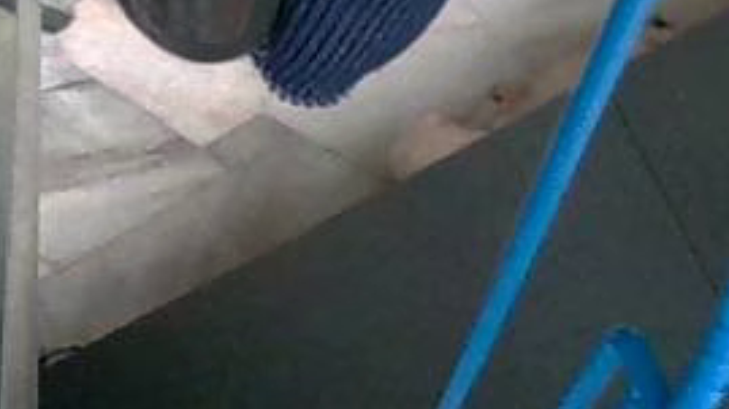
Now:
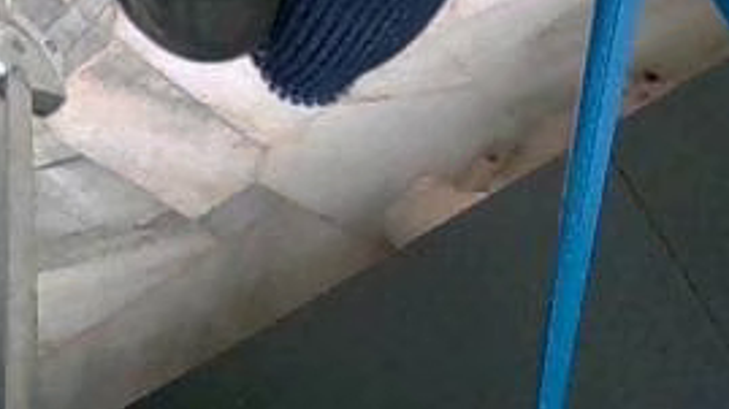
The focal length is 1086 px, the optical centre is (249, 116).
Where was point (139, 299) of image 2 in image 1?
[145, 222]
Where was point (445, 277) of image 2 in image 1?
[442, 210]
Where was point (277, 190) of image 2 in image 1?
[284, 122]
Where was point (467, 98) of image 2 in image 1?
[475, 38]
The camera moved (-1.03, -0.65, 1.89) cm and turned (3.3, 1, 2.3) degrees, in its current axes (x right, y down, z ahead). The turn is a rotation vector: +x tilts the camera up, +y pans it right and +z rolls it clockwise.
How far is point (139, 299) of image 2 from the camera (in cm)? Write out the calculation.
In image 1: (145, 222)
Lens distortion: small
Without the rotation = (145, 222) rotated by (-3.3, -1, -2.3) degrees = (131, 290)
Shift in y = 290 - 299 = -9 px, too small to triangulate
Depth ≈ 125.0 cm
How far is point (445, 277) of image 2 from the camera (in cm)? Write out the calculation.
In image 1: (442, 210)
Lens distortion: small
Without the rotation = (442, 210) rotated by (-3.3, -1, -2.3) degrees = (429, 266)
Shift in x = 429 - 445 = -16 px
Pixels from centre = 429 - 249 = 180 px
Depth = (focal length × move right - pixels from centre × move ahead) / shift = (1086 × (-1.03) - 180 × 1.89) / (-16) = (-1118.58 - 340.2) / (-16) = -1458.78 / (-16) = 91.2 cm
